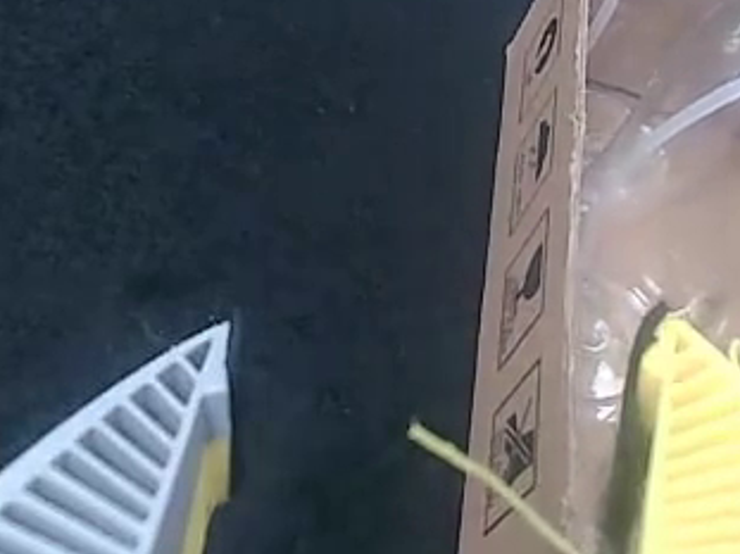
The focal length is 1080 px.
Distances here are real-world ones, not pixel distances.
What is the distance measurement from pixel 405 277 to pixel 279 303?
29 mm

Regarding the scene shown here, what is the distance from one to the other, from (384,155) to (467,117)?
27 millimetres

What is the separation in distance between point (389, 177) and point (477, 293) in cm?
3.3

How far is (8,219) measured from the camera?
0.684 ft

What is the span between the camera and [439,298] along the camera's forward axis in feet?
0.749

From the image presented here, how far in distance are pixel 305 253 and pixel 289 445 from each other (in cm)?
4.2

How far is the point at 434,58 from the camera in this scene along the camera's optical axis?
0.265 metres

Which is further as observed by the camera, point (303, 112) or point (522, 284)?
point (303, 112)

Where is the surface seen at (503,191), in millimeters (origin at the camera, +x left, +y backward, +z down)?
(-29, -237, -19)

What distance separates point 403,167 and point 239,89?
0.041m

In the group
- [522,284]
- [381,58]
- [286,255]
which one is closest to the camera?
[522,284]

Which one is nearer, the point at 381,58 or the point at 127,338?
the point at 127,338

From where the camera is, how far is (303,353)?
0.212 metres

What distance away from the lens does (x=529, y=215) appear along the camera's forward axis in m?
0.196

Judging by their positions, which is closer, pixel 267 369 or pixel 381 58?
pixel 267 369

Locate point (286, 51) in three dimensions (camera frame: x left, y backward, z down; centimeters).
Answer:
(2.0, -25.2, -5.3)

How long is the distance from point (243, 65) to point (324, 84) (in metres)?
0.019

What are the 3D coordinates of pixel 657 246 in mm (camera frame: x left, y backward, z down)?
(-67, -252, -7)

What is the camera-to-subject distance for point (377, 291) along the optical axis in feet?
0.738

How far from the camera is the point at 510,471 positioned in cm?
17.0

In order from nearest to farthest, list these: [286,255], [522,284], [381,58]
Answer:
[522,284]
[286,255]
[381,58]

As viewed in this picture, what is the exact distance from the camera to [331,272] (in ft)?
0.735

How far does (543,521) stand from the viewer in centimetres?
15.0
